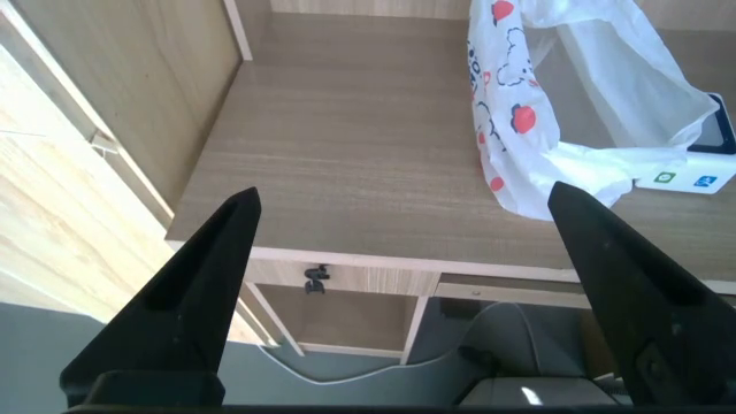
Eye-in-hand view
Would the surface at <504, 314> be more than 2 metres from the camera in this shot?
No.
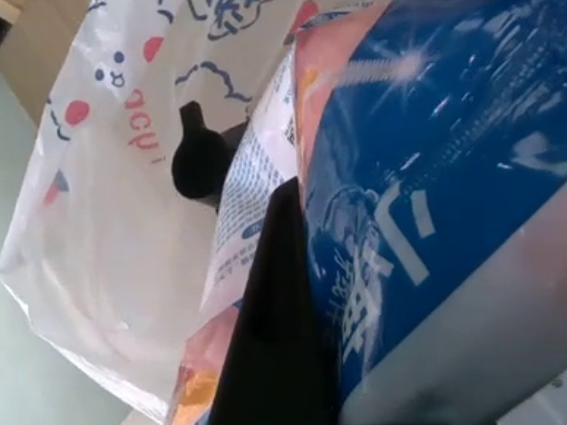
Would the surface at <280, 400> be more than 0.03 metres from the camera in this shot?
Yes.
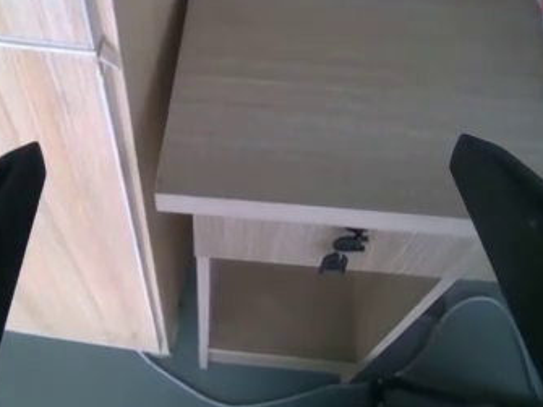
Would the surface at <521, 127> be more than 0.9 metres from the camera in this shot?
No.
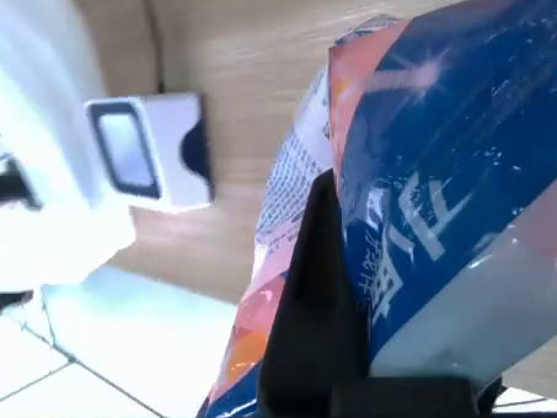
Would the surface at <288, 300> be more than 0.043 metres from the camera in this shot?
Yes.
